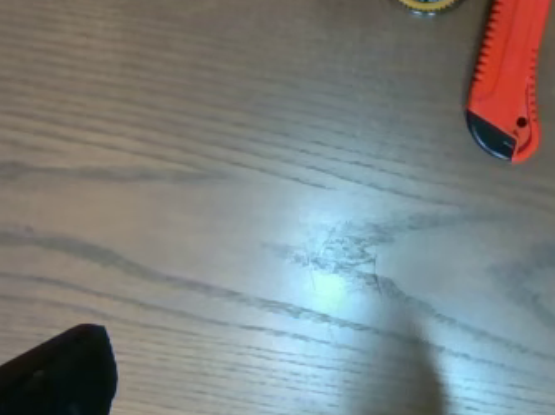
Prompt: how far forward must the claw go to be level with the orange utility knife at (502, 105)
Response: About 0.171 m.

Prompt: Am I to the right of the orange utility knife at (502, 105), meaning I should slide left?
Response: No.

